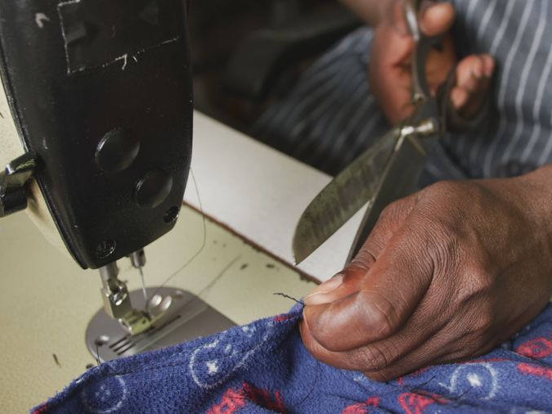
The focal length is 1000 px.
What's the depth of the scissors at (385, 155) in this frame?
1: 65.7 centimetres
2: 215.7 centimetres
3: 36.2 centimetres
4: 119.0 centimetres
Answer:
1
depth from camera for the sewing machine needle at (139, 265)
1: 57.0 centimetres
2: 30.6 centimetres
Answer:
1
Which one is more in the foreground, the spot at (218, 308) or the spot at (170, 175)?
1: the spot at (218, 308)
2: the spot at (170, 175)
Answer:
2
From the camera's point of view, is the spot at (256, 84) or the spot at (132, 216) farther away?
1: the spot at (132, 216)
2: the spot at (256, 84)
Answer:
2
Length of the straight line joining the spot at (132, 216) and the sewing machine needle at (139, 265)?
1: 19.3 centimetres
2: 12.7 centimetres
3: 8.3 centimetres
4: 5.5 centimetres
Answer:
4
